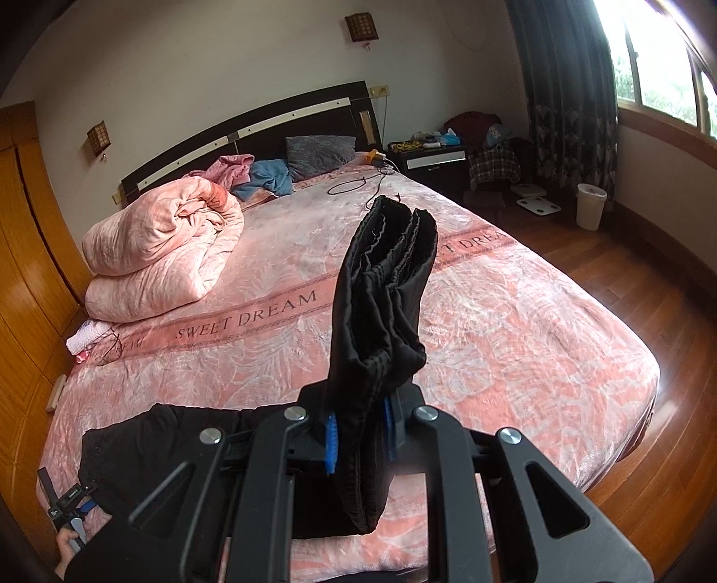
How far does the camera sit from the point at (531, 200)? Somewhere near 1.79 m.
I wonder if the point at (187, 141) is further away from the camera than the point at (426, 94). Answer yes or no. No
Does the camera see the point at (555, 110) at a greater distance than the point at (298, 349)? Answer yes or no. Yes
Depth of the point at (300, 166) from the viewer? Close to 1.48 m.
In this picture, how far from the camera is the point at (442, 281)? Approximately 0.57 m.
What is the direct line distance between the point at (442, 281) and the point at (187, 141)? My estimate is 1.93 m.
